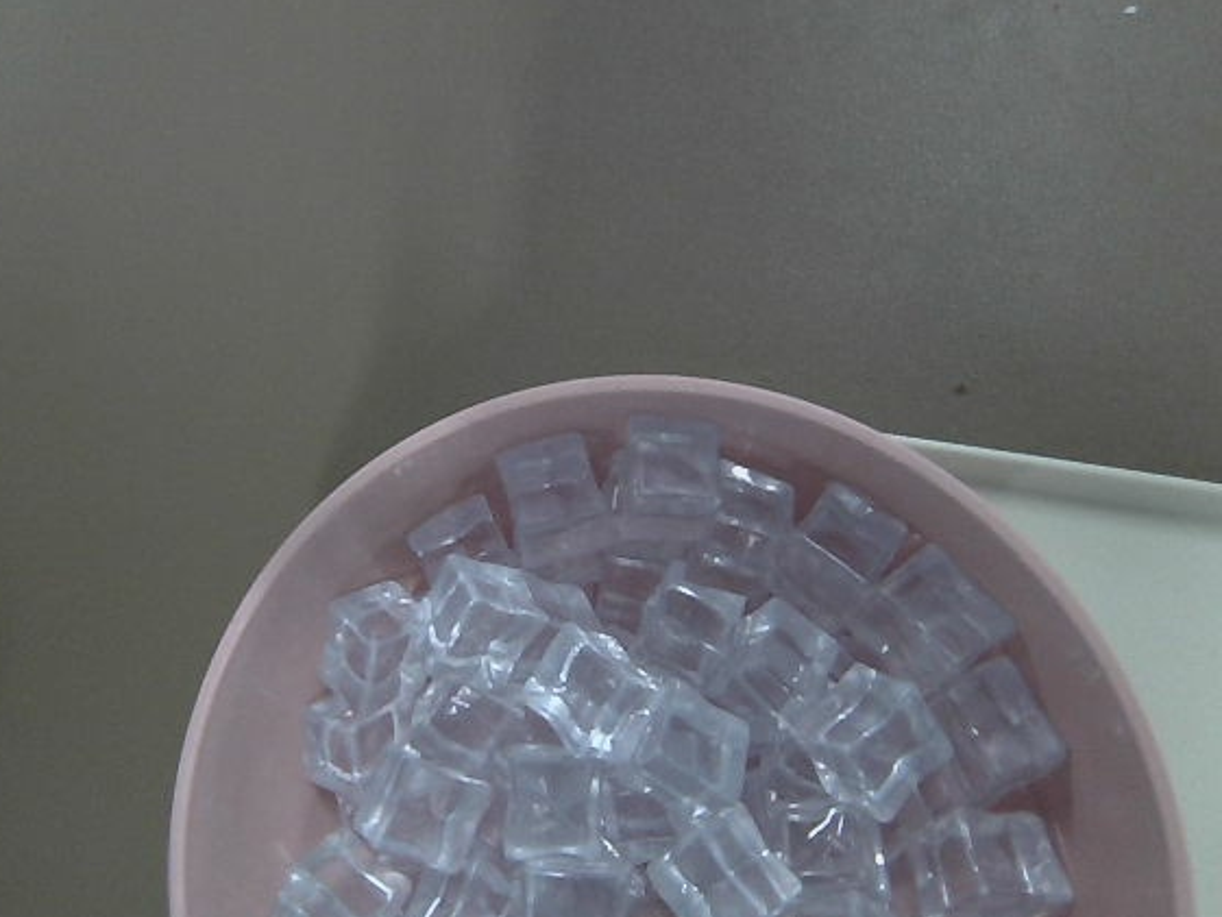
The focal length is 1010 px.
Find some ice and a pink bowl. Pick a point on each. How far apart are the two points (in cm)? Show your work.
Ice: pixel (870, 737), depth: about 22.1 cm
Pink bowl: pixel (247, 813), depth: about 23.7 cm
Offset across the image: about 14.3 cm
Depth offset = 23.7 - 22.1 = 1.6 cm
Total distance = sqrt(offset across the image^2 + depth offset^2) = sqrt(14.3^2 + 1.6^2) = 14.4 cm
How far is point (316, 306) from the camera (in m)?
0.340
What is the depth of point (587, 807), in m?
0.236
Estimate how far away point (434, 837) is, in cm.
24.3
